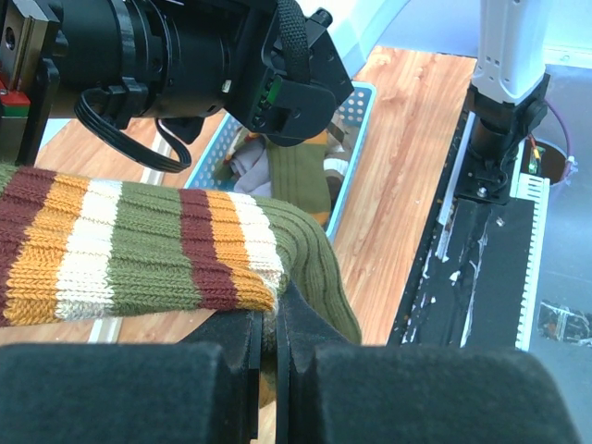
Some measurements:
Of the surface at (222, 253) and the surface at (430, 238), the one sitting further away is the surface at (430, 238).
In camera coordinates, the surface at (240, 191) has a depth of 55.6 centimetres.
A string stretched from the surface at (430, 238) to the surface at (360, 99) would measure 23.3 centimetres.
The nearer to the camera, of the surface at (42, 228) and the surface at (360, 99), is the surface at (42, 228).
